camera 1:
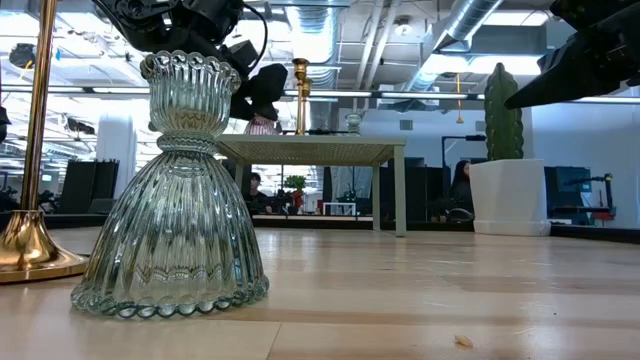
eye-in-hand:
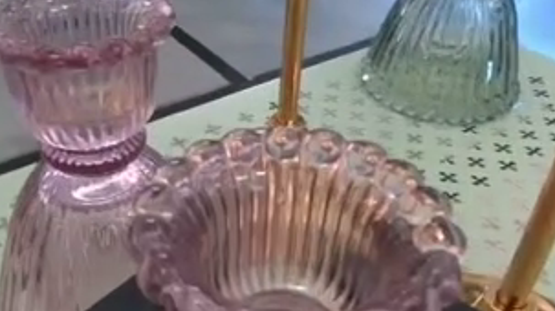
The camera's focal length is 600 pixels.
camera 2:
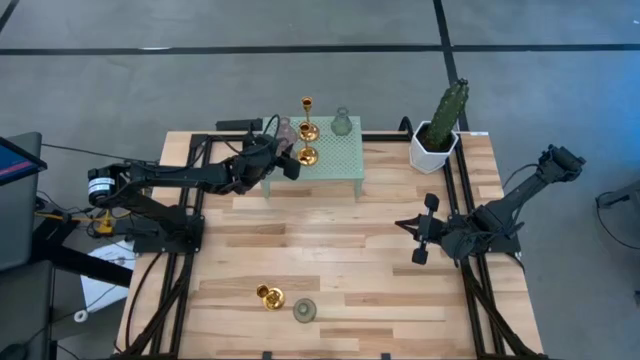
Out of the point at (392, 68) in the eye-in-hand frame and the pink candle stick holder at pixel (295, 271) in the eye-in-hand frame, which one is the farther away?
point at (392, 68) in the eye-in-hand frame

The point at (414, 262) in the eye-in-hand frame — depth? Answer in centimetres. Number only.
8.1

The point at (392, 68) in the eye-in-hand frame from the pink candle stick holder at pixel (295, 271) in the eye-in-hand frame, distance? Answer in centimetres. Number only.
17.8

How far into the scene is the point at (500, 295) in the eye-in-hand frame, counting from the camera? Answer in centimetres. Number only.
15.3

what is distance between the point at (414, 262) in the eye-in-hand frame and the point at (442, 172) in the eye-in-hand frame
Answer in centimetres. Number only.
16.2

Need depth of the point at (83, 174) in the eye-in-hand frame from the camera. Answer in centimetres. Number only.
12.7

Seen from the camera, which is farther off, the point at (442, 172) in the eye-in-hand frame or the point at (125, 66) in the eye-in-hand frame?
point at (442, 172) in the eye-in-hand frame

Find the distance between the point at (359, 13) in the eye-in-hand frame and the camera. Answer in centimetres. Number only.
302.9

